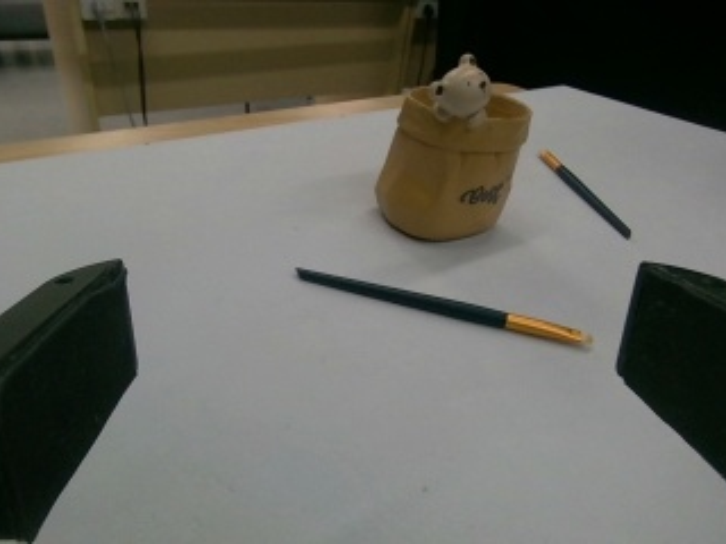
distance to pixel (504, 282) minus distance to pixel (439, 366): 6.3 cm
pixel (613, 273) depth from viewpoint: 30.8 cm
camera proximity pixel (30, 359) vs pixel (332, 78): Pixel (30, 359)
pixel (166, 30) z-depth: 141.5 cm
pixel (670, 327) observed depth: 8.7 cm
